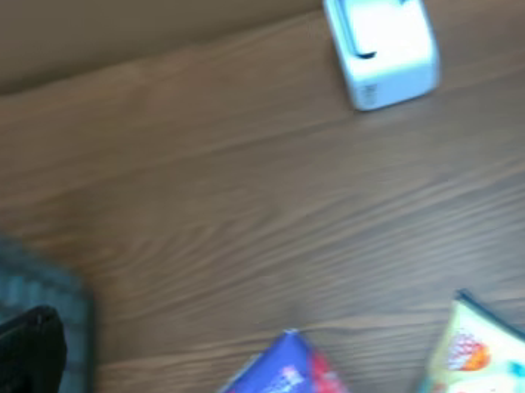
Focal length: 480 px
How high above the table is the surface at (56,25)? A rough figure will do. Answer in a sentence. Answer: It's 7 cm up.
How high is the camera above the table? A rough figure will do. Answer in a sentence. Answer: The camera is at 46 cm.
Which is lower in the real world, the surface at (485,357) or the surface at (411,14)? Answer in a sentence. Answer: The surface at (485,357) is lower.
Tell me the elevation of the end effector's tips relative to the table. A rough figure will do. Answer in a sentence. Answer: The tips are 37 cm up.
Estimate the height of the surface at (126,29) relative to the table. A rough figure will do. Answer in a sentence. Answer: Its height is 4 cm.
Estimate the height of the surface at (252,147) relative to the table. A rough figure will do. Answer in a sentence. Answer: Its height is 0 cm.
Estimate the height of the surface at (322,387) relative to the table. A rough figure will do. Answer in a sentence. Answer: It's 6 cm up.
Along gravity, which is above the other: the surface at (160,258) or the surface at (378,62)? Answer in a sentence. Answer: It's the surface at (378,62).
